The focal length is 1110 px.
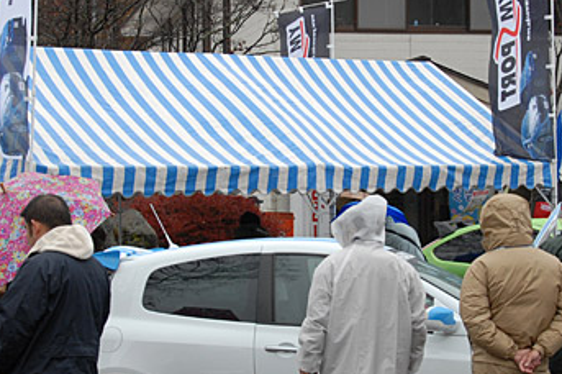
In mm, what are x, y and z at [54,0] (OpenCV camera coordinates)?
(-3667, -3018, 18497)

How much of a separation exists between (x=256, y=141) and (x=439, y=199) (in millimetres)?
9146

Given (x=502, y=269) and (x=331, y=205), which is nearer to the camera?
(x=502, y=269)

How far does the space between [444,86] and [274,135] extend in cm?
357

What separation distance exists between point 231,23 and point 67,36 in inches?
132

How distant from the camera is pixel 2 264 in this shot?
5.96 m

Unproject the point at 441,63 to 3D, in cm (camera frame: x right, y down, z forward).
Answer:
(300, -231, 2065)

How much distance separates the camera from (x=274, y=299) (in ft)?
23.9

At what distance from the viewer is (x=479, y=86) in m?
20.2

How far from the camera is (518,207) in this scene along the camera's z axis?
5.84 metres

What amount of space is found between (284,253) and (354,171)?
14.3ft

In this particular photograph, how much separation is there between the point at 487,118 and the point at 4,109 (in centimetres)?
604

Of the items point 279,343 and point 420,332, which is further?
point 279,343

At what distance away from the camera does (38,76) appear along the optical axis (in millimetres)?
12482

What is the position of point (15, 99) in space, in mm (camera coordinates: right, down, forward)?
(-2436, -801, 10439)

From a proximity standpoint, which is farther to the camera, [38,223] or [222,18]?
[222,18]

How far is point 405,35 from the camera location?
20.7 meters

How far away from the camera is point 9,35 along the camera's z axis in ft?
34.1

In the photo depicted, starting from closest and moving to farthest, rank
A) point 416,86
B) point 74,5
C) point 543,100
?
point 543,100 < point 416,86 < point 74,5

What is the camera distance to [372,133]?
41.8 ft

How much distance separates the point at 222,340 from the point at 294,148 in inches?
195

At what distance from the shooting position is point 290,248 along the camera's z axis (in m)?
7.41

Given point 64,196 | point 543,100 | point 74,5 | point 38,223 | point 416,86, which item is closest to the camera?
point 38,223
